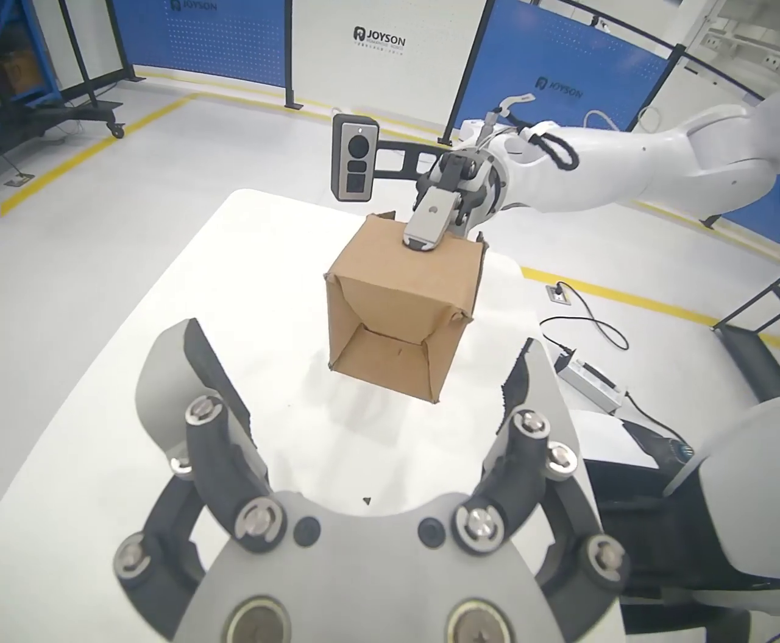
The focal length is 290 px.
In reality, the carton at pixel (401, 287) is 8 centimetres wide.
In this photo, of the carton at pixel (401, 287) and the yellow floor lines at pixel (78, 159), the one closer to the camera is the carton.
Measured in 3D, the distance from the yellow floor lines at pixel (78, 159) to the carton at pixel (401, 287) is 244 centimetres.
